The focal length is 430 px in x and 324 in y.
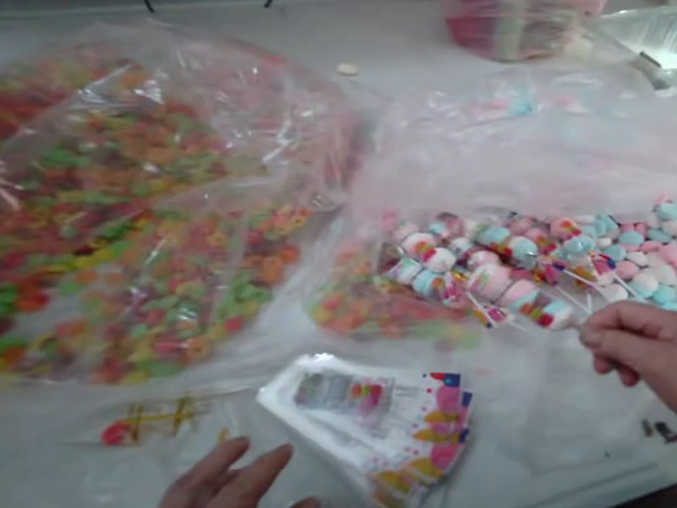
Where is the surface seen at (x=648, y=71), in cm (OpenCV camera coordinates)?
(39.3, -31.7, 43.6)

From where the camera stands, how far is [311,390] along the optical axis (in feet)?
1.34

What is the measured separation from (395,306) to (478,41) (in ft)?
2.16

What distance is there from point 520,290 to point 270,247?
0.29 meters

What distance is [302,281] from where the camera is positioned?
0.48 meters

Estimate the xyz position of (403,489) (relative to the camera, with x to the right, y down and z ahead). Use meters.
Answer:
(0.052, 0.221, 0.348)

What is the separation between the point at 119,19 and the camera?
0.97m

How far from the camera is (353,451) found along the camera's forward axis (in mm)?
369

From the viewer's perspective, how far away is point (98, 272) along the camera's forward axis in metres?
0.54

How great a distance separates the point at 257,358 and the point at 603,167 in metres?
0.41

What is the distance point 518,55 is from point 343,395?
73.6 cm

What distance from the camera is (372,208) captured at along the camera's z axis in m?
0.42

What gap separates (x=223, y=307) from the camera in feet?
1.53

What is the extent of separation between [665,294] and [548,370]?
16.2 cm

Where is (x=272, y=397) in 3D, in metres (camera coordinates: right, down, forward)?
(-0.043, 0.150, 0.416)

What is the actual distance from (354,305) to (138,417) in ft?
0.62

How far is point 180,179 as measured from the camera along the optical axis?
56.2 cm

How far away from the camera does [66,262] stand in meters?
0.55
